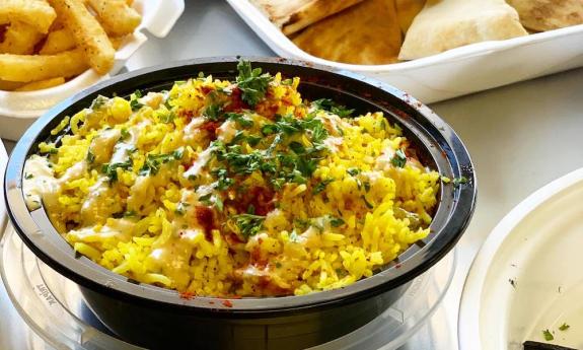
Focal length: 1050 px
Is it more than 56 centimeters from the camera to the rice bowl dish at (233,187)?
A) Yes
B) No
B) No
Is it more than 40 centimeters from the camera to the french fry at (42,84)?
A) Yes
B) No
A) Yes
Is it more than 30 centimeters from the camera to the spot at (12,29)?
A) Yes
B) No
A) Yes
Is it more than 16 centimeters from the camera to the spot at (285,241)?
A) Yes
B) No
A) Yes
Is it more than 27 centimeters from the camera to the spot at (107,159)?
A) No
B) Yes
B) Yes
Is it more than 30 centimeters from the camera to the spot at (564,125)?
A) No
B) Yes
B) Yes
